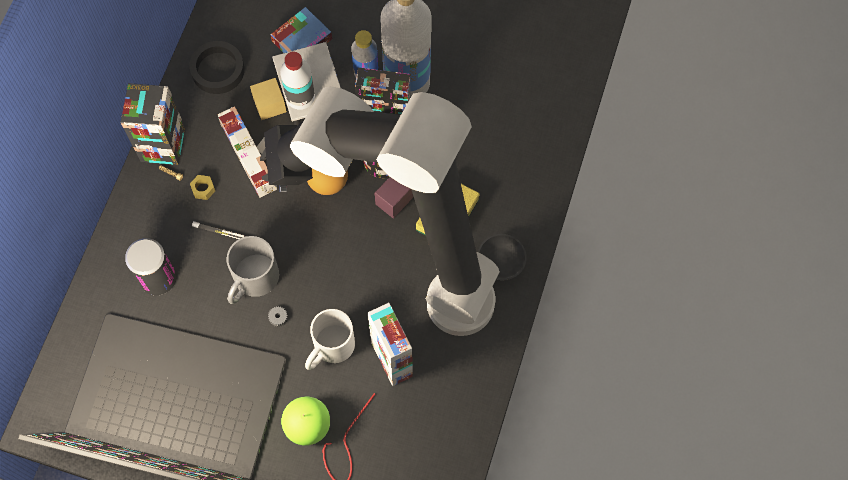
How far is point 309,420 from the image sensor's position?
80.15 inches

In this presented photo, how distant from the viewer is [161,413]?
2101 mm

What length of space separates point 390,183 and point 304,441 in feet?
1.589

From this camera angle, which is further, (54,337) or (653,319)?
(653,319)

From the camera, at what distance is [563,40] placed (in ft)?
7.783

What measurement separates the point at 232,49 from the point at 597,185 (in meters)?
1.147

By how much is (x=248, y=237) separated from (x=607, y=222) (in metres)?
1.225

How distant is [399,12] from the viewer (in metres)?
2.073

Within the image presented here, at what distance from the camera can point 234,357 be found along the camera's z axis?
2.136 m

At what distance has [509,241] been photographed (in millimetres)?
2211

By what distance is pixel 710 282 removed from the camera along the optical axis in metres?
3.033

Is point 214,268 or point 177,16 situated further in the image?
point 177,16

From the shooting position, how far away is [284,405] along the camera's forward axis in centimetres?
211.9

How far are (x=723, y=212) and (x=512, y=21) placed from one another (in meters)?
0.986

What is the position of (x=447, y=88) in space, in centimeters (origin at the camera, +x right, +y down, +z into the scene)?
(4.5, -28.7, 233.5)

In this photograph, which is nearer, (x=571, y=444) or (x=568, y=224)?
(x=571, y=444)

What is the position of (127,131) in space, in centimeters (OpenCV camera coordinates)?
(-51.9, -19.0, 215.4)
